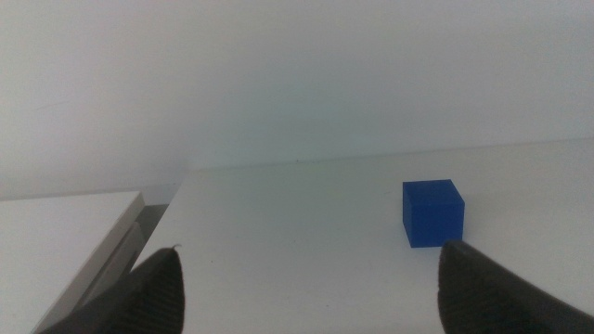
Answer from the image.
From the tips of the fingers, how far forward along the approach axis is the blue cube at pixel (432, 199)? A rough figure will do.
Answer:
27 centimetres
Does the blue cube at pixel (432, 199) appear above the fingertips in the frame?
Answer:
yes
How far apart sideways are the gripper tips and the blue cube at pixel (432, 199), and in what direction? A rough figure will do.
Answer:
right: 13 centimetres
